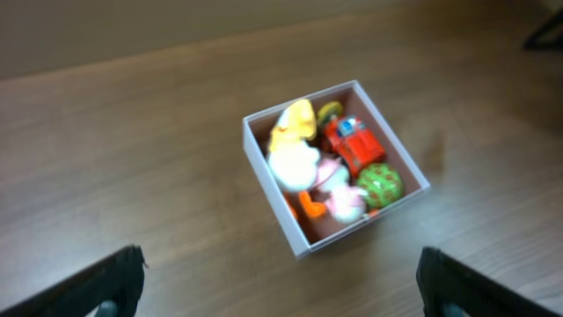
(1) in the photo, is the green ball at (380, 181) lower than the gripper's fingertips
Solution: No.
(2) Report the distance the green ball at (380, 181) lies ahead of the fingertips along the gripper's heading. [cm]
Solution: Moving straight along its axis, the tool tip reaches the level of the green ball at (380, 181) after 27.1 cm.
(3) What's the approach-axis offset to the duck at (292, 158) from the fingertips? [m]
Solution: Depth-wise, along the approach, the duck at (292, 158) lies in front of the fingers by 0.281 m.
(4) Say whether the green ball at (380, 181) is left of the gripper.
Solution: No.
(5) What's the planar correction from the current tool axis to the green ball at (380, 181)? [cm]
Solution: In the gripper frame, pointing the fingers straight at the green ball at (380, 181) calls for a shift of 13.5 cm to the right and 13.0 cm down.
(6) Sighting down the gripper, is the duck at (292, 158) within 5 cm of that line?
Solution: No.
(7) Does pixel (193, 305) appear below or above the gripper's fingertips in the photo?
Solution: Pixel (193, 305) appears below the gripper's fingertips in the photo.
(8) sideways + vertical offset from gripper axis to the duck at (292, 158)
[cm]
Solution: To center the duck at (292, 158) on the tool axis, the gripper moves 1.3 cm to the right and 9.9 cm down.
